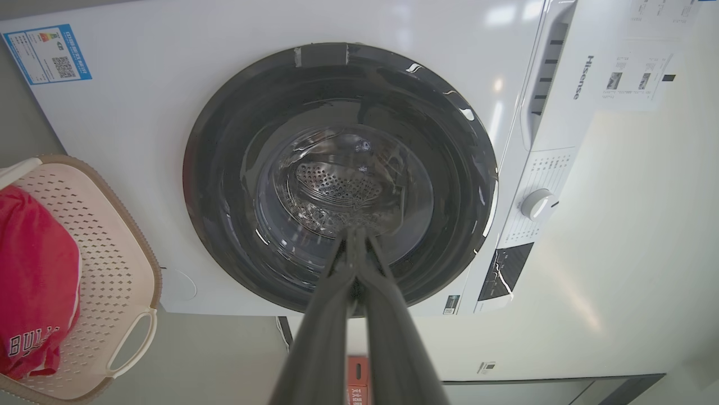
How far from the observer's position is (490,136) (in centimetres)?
39.2

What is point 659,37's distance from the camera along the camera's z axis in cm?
31.1

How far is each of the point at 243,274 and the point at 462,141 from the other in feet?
1.44

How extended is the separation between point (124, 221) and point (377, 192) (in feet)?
1.33

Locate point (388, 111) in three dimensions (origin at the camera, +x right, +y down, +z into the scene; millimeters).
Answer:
(43, -113, 375)

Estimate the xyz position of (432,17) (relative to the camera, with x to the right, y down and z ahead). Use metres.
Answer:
(0.088, -0.207, 0.318)

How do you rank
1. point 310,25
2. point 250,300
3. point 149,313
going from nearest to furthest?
point 310,25, point 149,313, point 250,300

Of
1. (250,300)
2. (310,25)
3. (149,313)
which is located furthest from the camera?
(250,300)

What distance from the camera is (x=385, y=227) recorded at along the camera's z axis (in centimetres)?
51.6

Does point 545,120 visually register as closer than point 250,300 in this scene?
Yes

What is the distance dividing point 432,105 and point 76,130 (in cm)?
55.1

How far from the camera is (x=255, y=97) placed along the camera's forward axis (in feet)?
1.18

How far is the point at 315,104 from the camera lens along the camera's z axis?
376 millimetres

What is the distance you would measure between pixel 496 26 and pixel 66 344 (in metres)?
0.75

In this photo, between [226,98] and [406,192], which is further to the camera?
[406,192]

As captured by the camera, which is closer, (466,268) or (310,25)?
(310,25)

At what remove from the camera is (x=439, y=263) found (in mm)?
485

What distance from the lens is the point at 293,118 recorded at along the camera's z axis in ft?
1.28

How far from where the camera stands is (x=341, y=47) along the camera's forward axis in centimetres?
32.6

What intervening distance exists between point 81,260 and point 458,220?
610 millimetres

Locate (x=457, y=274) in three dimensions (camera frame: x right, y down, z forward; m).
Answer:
(0.179, 0.143, 0.492)

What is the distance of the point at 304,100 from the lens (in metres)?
0.37

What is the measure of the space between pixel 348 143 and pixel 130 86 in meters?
0.32
